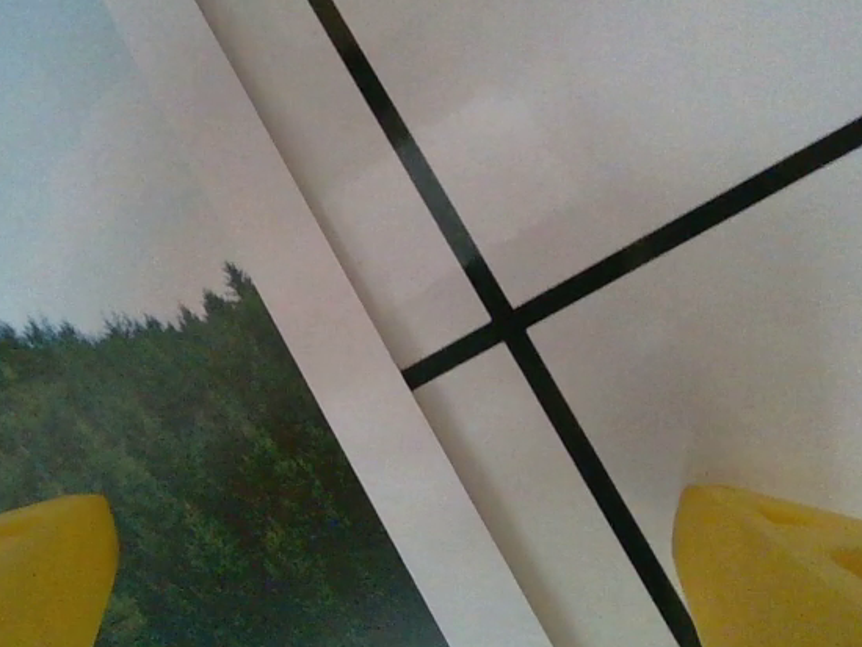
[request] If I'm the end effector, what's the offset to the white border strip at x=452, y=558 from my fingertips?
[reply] right: 10 mm, down: 13 mm, forward: 5 mm
